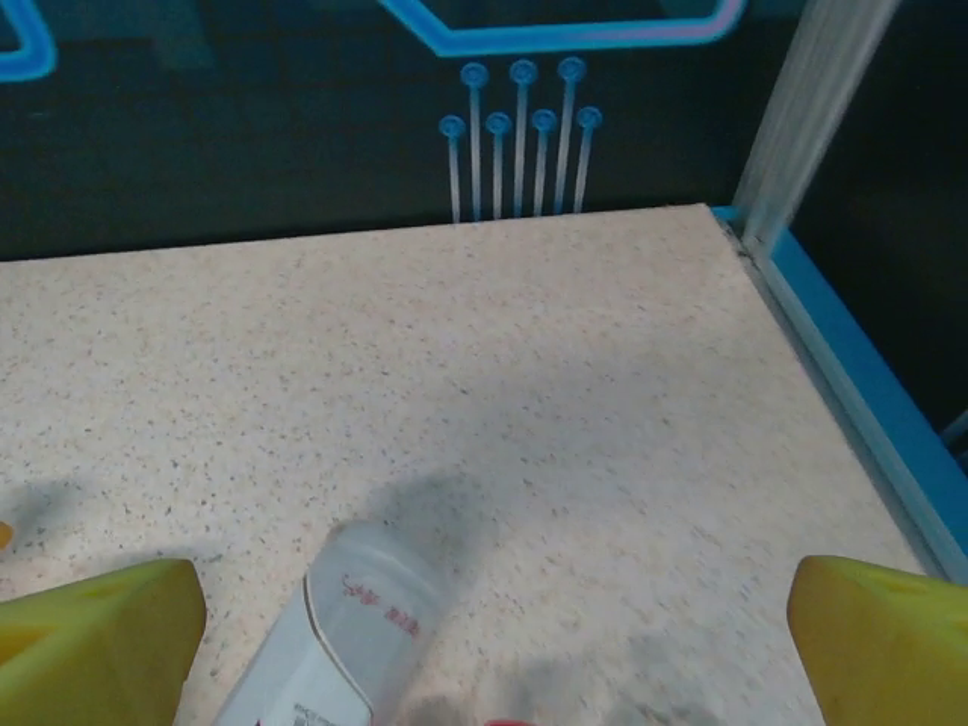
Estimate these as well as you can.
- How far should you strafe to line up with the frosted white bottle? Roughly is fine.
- left: 6 centimeters
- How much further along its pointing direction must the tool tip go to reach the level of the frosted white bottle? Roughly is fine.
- approx. 9 centimeters
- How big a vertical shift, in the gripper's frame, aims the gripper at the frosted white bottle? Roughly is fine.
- down: 14 centimeters
